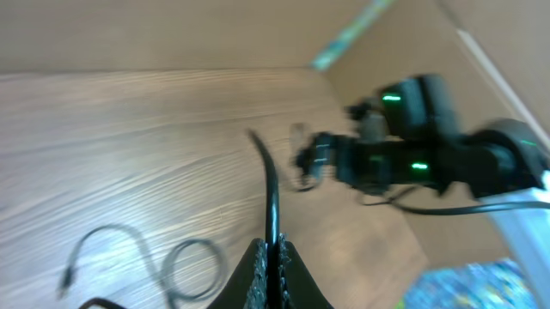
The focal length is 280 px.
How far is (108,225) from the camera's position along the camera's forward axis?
0.49m

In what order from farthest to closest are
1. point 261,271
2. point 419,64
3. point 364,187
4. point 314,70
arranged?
1. point 314,70
2. point 419,64
3. point 364,187
4. point 261,271

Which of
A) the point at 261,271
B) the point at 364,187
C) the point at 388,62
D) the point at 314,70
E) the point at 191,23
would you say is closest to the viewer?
the point at 261,271

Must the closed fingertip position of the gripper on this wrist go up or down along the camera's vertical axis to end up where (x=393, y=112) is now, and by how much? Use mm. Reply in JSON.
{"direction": "up", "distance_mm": 84}

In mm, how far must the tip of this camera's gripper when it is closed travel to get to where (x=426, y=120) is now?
282

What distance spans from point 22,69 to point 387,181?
0.67 m

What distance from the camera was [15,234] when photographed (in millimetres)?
423

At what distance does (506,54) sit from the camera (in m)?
0.68

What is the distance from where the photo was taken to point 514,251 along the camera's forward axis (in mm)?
281

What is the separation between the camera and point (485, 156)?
25.6 cm

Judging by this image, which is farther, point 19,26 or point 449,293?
point 449,293

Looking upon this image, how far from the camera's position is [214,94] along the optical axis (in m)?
0.76

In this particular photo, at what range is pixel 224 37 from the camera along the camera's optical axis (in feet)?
2.31

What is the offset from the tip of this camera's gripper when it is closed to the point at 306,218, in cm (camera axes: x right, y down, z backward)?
(8.1, 13.4, -64.1)

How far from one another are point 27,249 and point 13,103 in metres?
0.27

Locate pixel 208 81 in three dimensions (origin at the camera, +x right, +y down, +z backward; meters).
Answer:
(-0.185, -0.201, -0.766)

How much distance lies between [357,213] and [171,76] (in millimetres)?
654

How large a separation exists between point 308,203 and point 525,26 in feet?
2.19

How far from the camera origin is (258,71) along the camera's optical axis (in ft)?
2.94

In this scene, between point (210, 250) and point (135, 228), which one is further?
point (210, 250)

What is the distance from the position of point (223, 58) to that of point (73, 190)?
491mm

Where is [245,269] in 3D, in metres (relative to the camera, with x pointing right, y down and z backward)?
(-0.008, 0.029, -0.070)

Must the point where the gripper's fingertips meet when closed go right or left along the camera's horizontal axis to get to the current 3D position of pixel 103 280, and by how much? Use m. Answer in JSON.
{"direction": "left", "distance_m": 0.282}

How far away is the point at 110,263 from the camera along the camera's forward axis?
47.0cm

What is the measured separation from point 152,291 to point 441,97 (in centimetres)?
53.0

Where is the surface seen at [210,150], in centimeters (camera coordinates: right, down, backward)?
(-15.6, -1.0, -67.2)
